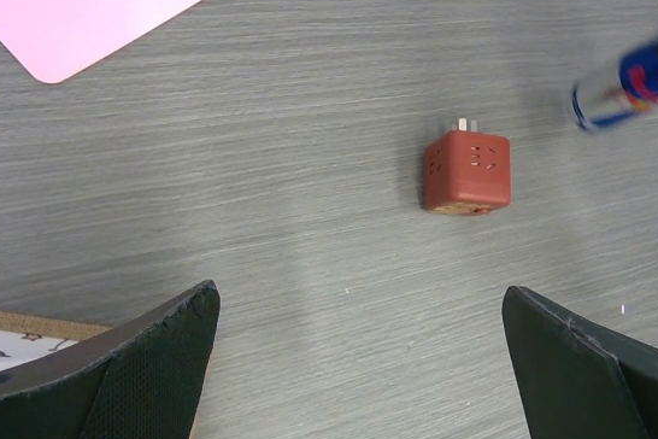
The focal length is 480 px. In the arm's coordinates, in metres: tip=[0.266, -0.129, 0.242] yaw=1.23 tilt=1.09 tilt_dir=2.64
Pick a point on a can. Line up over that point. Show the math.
Can: pixel (623, 86)
Going straight down, the gripper lands at: (276, 311)
Error right in the picture ≈ 0.254 m
Error up in the picture ≈ 0.177 m
Picture right, in the arm's axes = (cos(yaw), sin(yaw)) = (cos(1.23), sin(1.23)) = (0.334, 0.942)
Picture up, in the arm's axes = (-sin(yaw), cos(yaw)) = (-0.942, 0.334)
Move = error right * picture right + error up * picture up = 0.254 * (0.334, 0.942) + 0.177 * (-0.942, 0.334) = (-0.082, 0.298) m
New position = tip + move = (0.266, -0.129) + (-0.082, 0.298) = (0.184, 0.169) m
Distance to move = sqrt((-0.082)^2 + 0.298^2) = 0.309 m
Lined up before the move (within 0.02 m)? 0.309 >= 0.02, so no
